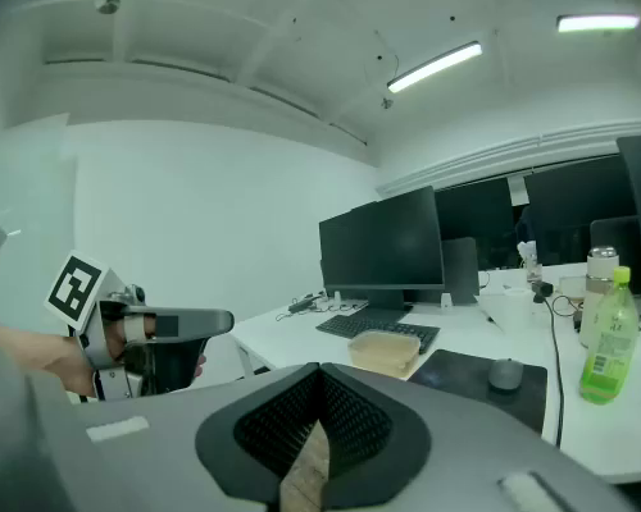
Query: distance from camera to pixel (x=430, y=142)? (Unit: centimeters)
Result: 267.4 cm
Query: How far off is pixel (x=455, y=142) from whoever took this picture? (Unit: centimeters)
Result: 236.3 cm
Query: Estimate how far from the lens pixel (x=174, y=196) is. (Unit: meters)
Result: 1.392 m
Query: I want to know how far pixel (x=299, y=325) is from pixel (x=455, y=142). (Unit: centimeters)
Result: 333.3 cm
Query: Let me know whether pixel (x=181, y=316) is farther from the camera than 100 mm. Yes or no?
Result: yes
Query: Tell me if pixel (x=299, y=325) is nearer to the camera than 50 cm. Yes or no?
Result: no
